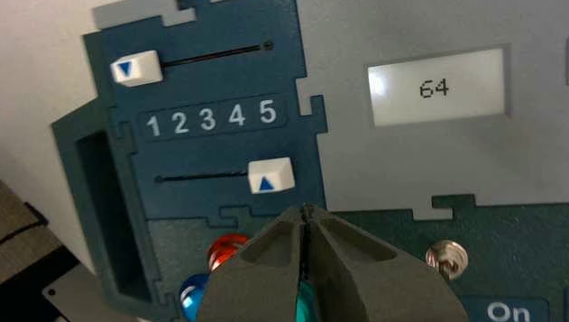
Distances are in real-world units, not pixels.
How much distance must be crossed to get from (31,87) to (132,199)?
186 mm

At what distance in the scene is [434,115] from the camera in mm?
153

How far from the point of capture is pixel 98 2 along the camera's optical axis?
27.3cm

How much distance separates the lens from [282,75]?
0.537ft

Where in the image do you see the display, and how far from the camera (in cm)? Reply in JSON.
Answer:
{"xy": [437, 87], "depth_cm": 15.0}

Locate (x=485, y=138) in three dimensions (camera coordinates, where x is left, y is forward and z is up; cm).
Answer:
(-7.9, 15.0, 0.9)

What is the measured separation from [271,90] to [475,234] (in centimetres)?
10.5

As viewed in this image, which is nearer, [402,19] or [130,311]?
[402,19]

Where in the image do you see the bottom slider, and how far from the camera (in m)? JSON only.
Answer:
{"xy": [270, 174], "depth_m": 0.164}

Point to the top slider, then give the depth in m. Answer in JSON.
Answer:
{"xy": [136, 69], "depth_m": 0.164}

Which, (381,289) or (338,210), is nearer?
(381,289)

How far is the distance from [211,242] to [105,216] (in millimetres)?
69

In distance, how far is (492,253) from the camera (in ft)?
0.532

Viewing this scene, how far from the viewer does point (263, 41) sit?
0.530 ft

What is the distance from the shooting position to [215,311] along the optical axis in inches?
2.82

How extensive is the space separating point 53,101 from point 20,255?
1589mm

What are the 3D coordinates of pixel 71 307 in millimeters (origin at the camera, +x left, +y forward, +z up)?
(281, 506, -193)

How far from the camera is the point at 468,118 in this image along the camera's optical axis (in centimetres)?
15.0

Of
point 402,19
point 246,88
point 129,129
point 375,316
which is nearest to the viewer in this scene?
point 375,316

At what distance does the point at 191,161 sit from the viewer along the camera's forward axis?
7.38 inches
